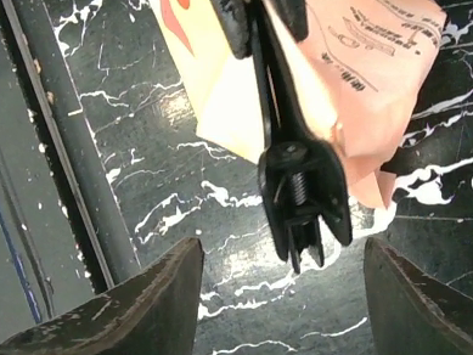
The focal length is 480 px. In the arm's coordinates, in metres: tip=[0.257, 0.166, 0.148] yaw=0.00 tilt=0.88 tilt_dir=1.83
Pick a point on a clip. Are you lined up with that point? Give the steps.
Clip: at (298, 192)
Spot straight below the gripper: (284, 253)
Gap right in the image ≈ 0.007 m
Gap up in the image ≈ 0.019 m
Image right, in the arm's axes = (cos(yaw), sin(yaw)) = (cos(0.00), sin(0.00)) = (1.000, 0.000)
Image up, in the arm's axes = (-sin(yaw), cos(yaw)) = (0.000, 1.000)
Move = gap right × image right + gap up × image up = 0.007 × (1.000, 0.000) + 0.019 × (0.000, 1.000) = (0.007, 0.019) m
Target = tip + move = (0.257, 0.166) + (0.007, 0.019) = (0.264, 0.185) m
Distance to move = √(0.007² + 0.019²) = 0.02025 m
Lined up (within 0.02 m)? 0.02025 ≥ 0.02, so no
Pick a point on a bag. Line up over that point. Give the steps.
Bag: at (365, 28)
Spot straight below the gripper: (284, 253)
Gap right in the image ≈ 0.021 m
Gap up in the image ≈ 0.078 m
Image right, in the arm's axes = (cos(yaw), sin(yaw)) = (cos(0.00), sin(0.00)) = (1.000, 0.000)
Image up, in the arm's axes = (-sin(yaw), cos(yaw)) = (0.000, 1.000)
Move = gap right × image right + gap up × image up = 0.021 × (1.000, 0.000) + 0.078 × (0.000, 1.000) = (0.021, 0.078) m
Target = tip + move = (0.257, 0.166) + (0.021, 0.078) = (0.278, 0.244) m
Distance to move = √(0.021² + 0.078²) = 0.081 m
Lined up before the move (within 0.02 m)? 0.081 ≥ 0.02, so no
